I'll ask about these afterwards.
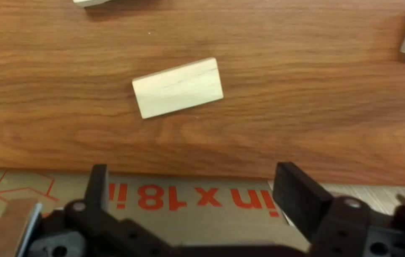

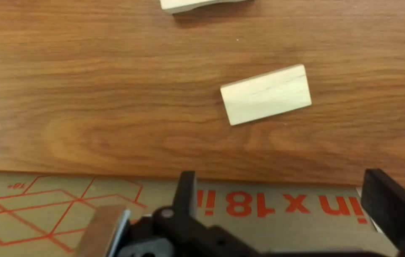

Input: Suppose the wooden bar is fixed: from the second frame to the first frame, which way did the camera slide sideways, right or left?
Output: right
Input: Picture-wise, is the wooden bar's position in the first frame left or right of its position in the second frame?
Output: left
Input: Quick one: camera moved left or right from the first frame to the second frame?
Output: left
